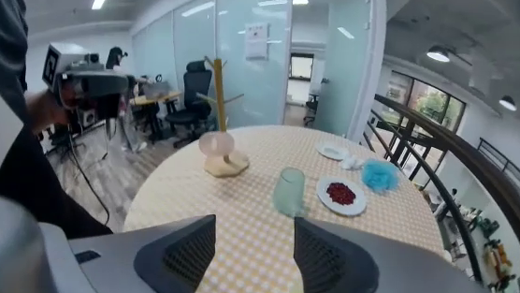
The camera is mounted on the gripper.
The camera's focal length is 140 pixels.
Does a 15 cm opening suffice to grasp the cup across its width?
yes

